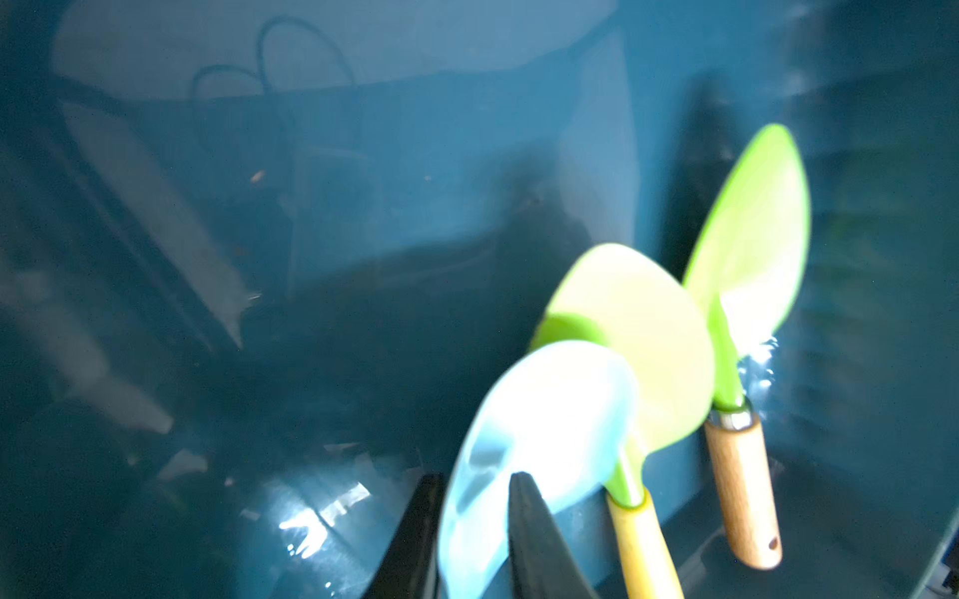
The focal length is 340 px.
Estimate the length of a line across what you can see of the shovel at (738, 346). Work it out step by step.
Physical size: about 16.8 cm
Opposite edges: (724, 519), (757, 133)
Size in pixels = sqrt((757 - 724)^2 + (519 - 133)^2) = 387 px
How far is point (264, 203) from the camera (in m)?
0.072
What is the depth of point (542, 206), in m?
0.097
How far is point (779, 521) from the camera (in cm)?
18.6
